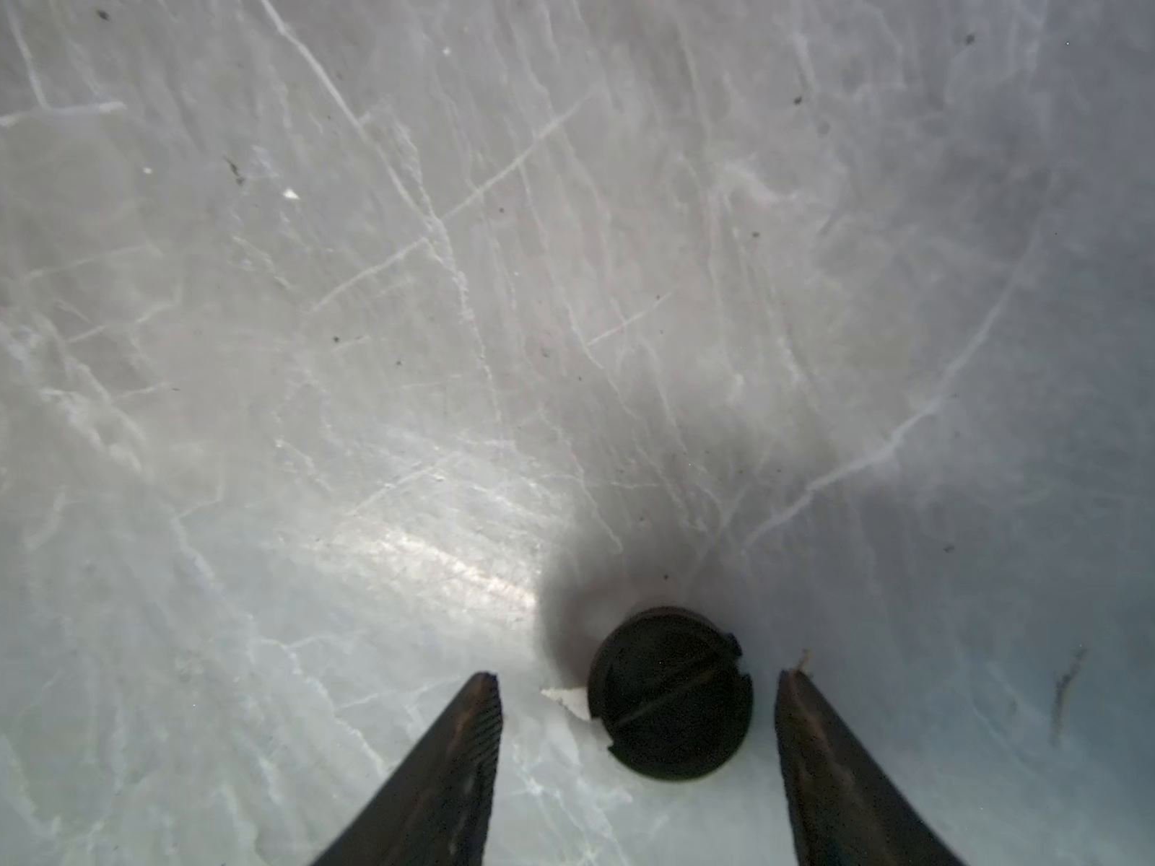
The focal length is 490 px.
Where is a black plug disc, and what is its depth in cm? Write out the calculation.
Location: (665, 683)
Endpoints: (600, 718), (739, 671)
Span in pixels = √((739 − 600)² + (718 − 671)²) = 147 px
True span ≈ 3.3 cm
Depth = focal length × true span ÷ span in pixels = 490 × 3.3 ÷ 147 = 11.0 cm
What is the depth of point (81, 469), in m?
0.121
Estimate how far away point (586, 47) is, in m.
0.104
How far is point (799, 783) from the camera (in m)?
0.079
